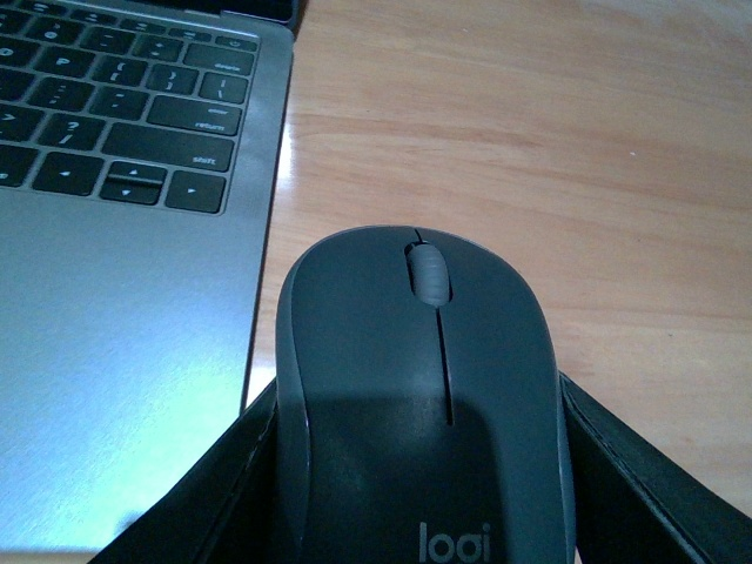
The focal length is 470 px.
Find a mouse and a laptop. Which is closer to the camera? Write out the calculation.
Mouse: at (424, 452), depth ≈ 7.5 cm
Laptop: at (142, 111), depth ≈ 17.5 cm
Depths: 7.5 < 17.5
Answer: mouse
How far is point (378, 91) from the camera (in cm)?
23.9
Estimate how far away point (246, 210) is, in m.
0.160
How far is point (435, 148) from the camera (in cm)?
22.0
